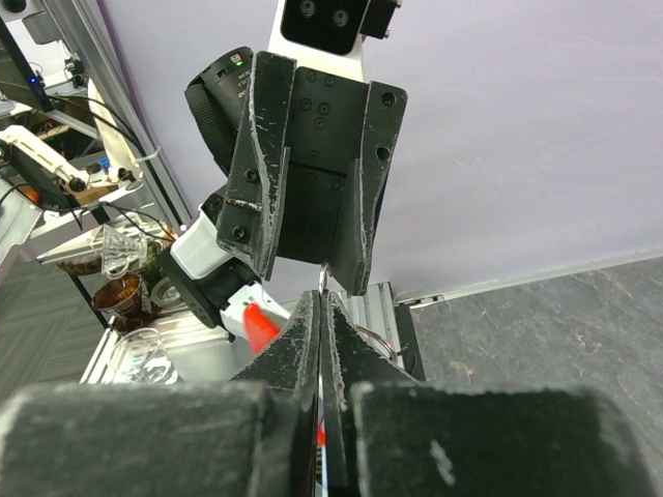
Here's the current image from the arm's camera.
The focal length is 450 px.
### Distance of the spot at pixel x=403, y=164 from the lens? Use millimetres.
684

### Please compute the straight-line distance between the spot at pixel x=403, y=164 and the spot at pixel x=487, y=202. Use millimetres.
159

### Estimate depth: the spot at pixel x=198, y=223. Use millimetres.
453

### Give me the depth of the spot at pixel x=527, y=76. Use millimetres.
607

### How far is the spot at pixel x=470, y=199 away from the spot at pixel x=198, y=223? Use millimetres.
453

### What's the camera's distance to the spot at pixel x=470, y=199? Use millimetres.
723

